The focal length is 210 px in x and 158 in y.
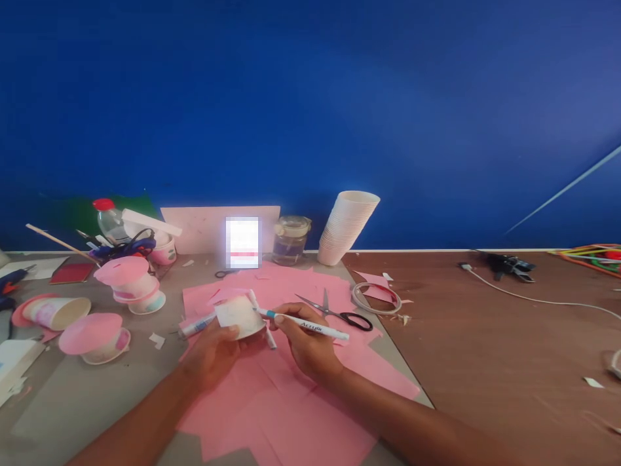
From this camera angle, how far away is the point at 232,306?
280 mm

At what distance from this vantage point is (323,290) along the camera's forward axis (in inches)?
18.34

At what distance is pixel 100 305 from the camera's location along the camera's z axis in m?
0.307

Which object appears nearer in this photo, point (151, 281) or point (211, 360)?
point (211, 360)

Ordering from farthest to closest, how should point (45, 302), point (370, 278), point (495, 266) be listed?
point (495, 266) > point (370, 278) > point (45, 302)

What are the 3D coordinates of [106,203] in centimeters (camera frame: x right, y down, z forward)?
(-37.2, -7.5, 29.6)

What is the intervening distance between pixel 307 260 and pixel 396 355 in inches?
10.88

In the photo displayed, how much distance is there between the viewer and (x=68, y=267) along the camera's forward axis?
0.358 m

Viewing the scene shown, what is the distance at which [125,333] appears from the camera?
0.275 m

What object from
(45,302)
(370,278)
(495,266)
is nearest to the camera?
(45,302)

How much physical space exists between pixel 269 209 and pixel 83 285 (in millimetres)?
476

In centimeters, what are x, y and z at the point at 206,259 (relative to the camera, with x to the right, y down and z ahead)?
(-26.1, 9.1, 48.4)

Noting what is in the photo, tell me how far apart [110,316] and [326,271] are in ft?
1.443

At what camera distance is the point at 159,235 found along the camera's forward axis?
14.64 inches

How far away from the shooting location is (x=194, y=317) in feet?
1.120

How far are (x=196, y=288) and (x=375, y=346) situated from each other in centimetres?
34.5

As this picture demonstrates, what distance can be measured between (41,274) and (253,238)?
0.522 m

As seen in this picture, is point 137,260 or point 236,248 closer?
point 137,260

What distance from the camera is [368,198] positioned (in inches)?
17.06

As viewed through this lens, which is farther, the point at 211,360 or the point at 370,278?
the point at 370,278

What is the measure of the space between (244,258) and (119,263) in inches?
9.74

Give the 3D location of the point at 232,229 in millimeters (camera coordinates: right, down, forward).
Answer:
(-169, -12, 436)

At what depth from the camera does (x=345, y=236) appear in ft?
1.562
